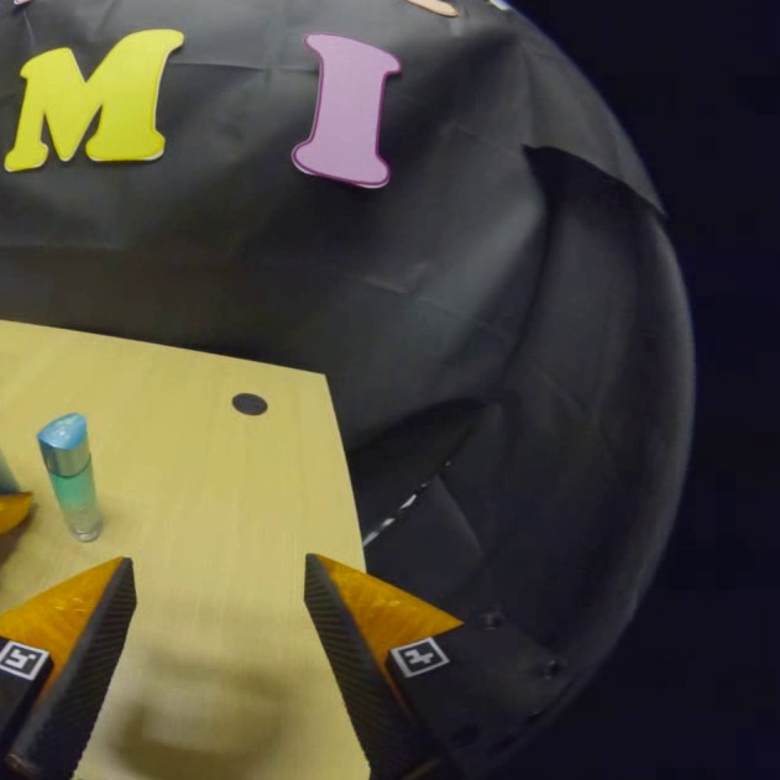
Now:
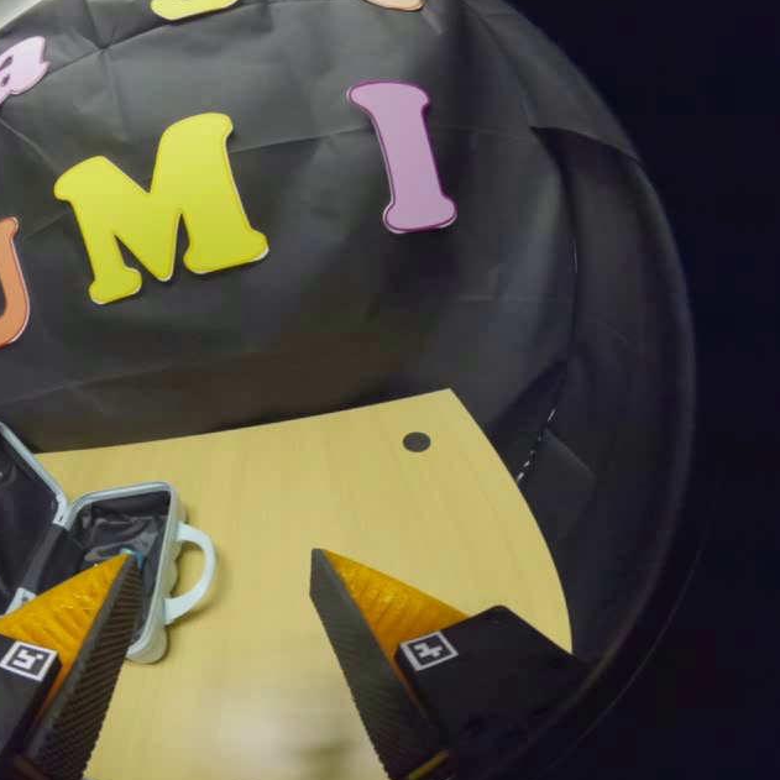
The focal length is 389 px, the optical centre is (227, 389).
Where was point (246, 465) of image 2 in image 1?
[62, 360]
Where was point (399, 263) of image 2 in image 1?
[297, 209]
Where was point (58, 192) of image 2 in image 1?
[23, 70]
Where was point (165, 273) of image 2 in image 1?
[67, 154]
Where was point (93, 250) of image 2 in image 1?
[23, 122]
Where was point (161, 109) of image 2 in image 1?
[137, 22]
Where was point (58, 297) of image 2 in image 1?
out of view
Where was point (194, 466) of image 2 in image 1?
[20, 349]
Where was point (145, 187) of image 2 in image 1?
[85, 77]
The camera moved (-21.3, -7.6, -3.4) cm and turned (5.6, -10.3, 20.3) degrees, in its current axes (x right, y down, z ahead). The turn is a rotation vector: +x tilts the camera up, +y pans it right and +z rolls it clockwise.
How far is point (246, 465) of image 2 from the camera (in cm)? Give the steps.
In image 1: (62, 360)
Lens distortion: too large to triangulate
Estimated depth ≈ 75.8 cm
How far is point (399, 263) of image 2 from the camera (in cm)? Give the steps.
In image 1: (297, 209)
Lens distortion: too large to triangulate
Estimated depth ≈ 63.5 cm
